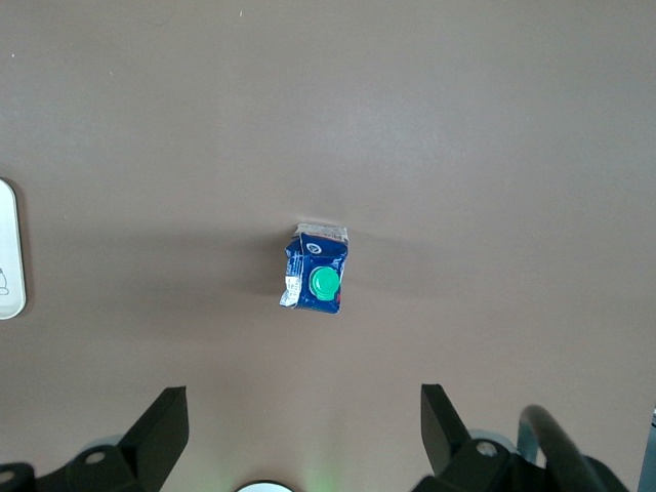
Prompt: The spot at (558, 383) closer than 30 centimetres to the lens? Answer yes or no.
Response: no

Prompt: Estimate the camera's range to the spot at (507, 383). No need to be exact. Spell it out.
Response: sixty-seven centimetres

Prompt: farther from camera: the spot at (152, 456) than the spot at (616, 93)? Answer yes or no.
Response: no

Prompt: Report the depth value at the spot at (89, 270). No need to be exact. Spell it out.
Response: sixty-one centimetres

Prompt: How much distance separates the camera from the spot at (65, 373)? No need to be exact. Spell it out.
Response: sixty-four centimetres

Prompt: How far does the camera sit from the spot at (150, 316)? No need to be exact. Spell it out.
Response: sixty-three centimetres

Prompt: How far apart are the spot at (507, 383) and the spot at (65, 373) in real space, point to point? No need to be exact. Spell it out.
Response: seventy-three centimetres

